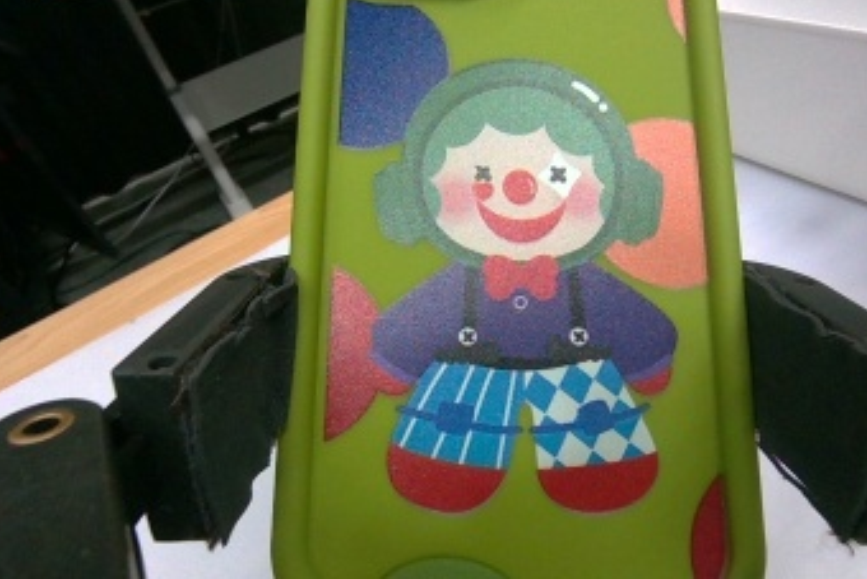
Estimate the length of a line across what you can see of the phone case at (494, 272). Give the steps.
True span ≈ 6.6 cm
Endpoints: (299, 272), (740, 272)
Span in pixels = 740 - 299 = 441 px
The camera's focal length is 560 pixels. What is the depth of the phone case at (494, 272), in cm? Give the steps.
Depth = focal length * true span / span in pixels = 560 * 6.6 / 441 = 8.4 cm
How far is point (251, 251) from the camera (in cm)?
42.6
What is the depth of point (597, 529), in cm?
7.7
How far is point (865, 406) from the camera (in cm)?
6.1
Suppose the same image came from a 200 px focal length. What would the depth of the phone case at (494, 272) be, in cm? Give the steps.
Depth = focal length * true span / span in pixels = 200 * 6.6 / 441 = 3.0 cm
